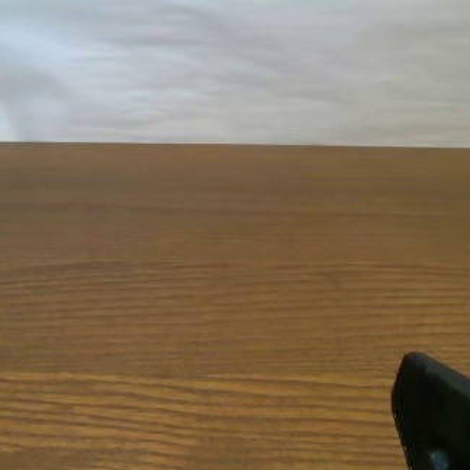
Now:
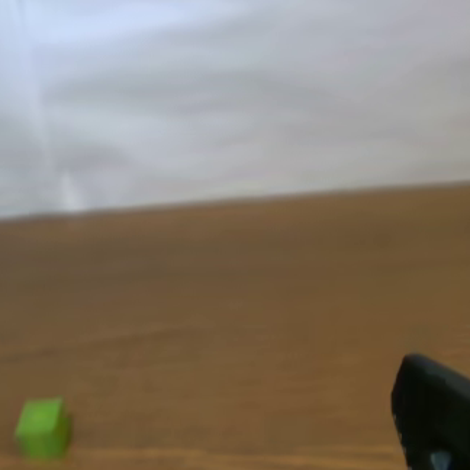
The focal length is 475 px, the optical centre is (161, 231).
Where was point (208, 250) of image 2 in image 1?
[140, 188]
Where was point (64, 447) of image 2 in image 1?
out of view
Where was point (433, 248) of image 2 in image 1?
[355, 202]
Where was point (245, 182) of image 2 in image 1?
[184, 124]
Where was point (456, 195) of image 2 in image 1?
[381, 156]
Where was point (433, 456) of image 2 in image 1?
on the gripper
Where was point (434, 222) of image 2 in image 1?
[359, 179]
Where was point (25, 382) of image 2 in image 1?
out of view
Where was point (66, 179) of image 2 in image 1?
out of view
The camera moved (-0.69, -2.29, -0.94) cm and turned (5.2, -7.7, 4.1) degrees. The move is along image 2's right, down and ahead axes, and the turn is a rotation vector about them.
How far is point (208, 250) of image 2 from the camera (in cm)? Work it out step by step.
Same point in image 1: (140, 188)
Lens distortion: small
Without the rotation = (140, 188) rotated by (-5.2, 7.7, -4.1) degrees = (202, 231)
Shift in y = 231 − 250 = -19 px
Pixels from centre = 231 − 231 = 0 px
Depth = (focal length × move down − pixels from centre × move ahead) ÷ shift = (475 × (-2.29) − 0 × (-0.94)) ÷ (-19) = (-1087.75 − 0) ÷ (-19) = -1087.75 ÷ (-19) = 57.2 cm
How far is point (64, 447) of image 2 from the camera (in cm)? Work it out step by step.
Same point in image 1: out of view, so can't triangulate
Depth ≈ 33.2 cm
